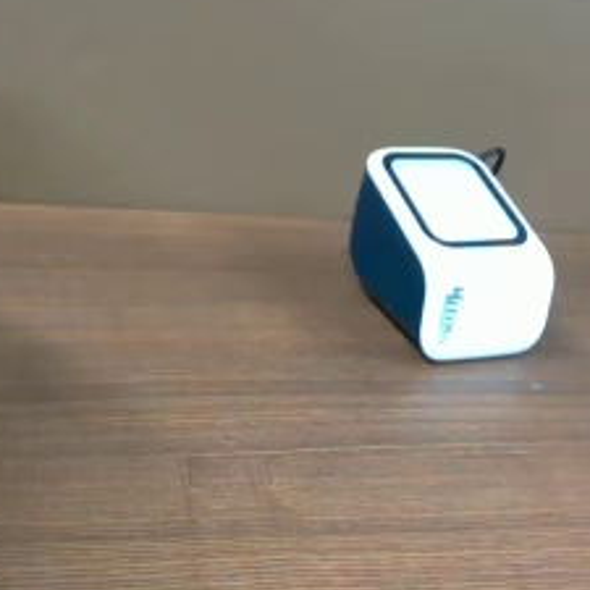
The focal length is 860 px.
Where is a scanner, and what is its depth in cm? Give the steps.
Position in the image: (454, 255)
Opposite edges: (350, 255), (549, 255)
Size in the image = 549 - 350 = 199 px
True size ≈ 12.0 cm
Distance = focal length × true size / size in the image = 860 × 12.0 / 199 = 51.9 cm
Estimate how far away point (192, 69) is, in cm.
59.0
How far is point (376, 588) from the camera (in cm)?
33.7
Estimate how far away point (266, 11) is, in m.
0.58
